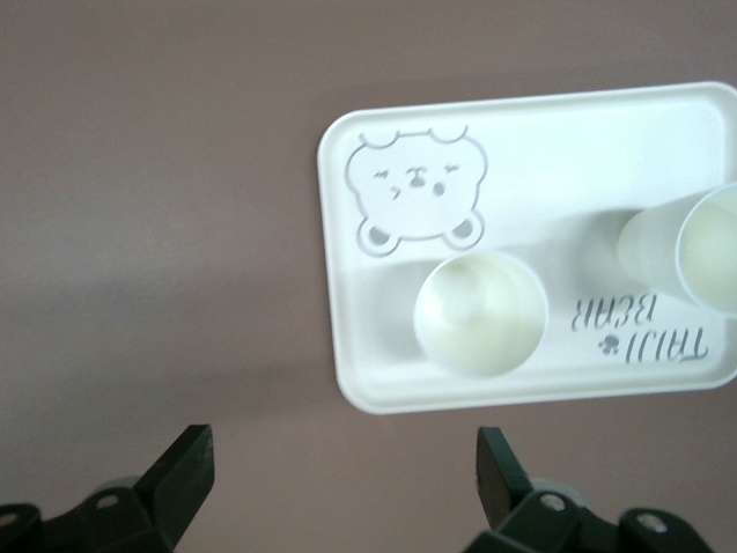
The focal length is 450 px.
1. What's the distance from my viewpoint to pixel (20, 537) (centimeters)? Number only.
9.4
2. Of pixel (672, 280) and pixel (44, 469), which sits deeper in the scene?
pixel (44, 469)
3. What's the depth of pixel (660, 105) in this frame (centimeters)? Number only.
32.1
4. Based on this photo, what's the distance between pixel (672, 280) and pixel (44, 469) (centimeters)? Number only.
47.7
